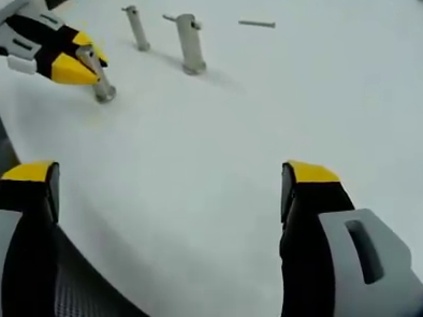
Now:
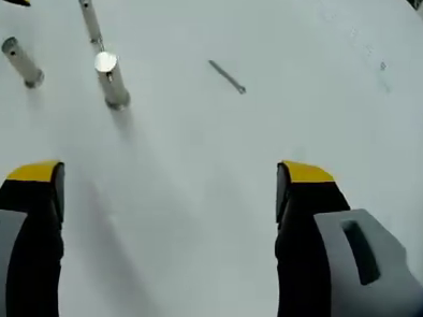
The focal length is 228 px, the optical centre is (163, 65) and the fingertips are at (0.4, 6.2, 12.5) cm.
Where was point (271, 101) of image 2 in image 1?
[295, 24]
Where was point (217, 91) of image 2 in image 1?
[257, 35]
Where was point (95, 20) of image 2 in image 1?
[140, 29]
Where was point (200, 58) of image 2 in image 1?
[231, 22]
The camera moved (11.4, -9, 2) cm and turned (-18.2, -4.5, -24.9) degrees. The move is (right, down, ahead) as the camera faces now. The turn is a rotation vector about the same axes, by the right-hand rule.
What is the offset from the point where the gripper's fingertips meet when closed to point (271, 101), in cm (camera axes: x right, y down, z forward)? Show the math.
In image 1: (295, 24)
Lens distortion: large, but it mostly cancels out here
With the camera's turn undone = (295, 24) rotated by (18.2, 4.5, 24.9) degrees = (353, 15)
Shift in y = 15 - 101 = -86 px
Pixels from centre = 15 - 65 = -50 px
Depth = (focal length * move down - pixels from centre * move ahead) / shift = (228 * (-9) - (-50) * 2) / (-86) = (-2052 - (-100)) / (-86) = -1952 / (-86) = 22.7 cm
Right of the camera ≈ 11.8 cm
Down from the camera ≈ 4.0 cm
From the fingertips = (right, down, depth) - fingertips = (11.8, 4.0, 22.7) - (0.4, 6.2, 12.5) = (11.4, -2.2, 10.2) cm
Is that point where the fingertips would close? no
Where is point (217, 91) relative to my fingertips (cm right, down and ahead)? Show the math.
In image 1: (257, 35)
Lens distortion: too large to triangulate
Depth ≈ 23.2 cm
Right of the camera = (x - centre x) * depth / focal length = (217 - 163) * 23.2 / 228 = 5.5 cm
Down from the camera = (y - centre y) * depth / focal length = (91 - 65) * 23.2 / 228 = 2.6 cm
From the fingertips = (right, down, depth) - fingertips = (5.5, 2.6, 23.2) - (0.4, 6.2, 12.5) = (5.1, -3.6, 10.7) cm
Is that point where the fingertips would close? no
